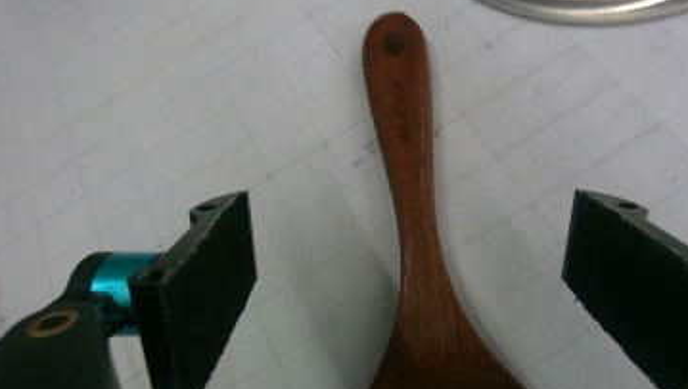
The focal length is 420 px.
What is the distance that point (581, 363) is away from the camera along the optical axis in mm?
109

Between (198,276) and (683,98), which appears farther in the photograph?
(683,98)

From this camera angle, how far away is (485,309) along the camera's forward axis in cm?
12.0

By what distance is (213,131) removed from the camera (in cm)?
17.0

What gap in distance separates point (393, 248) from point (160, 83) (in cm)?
12.8

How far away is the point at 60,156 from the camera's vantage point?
18.7 centimetres

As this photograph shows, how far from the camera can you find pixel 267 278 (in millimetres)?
142

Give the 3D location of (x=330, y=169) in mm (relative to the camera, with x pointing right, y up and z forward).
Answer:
(-5, 9, 150)

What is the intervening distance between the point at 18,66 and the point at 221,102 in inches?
4.85

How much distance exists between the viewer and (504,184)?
13.2 cm

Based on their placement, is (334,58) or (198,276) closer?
(198,276)

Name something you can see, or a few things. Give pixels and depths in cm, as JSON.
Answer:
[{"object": "white gridded mat", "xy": [104, 85], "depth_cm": 19.6}, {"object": "wooden spoon", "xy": [411, 207], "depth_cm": 12.9}]

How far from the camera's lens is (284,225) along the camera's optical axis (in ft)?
0.48

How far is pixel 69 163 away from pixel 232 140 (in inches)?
3.03

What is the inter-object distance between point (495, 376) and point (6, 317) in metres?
0.18

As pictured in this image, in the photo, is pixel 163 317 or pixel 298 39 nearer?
pixel 163 317

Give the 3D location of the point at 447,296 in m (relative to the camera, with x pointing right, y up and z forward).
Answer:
(0.030, -0.029, 0.119)

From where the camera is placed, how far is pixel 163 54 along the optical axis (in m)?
0.19
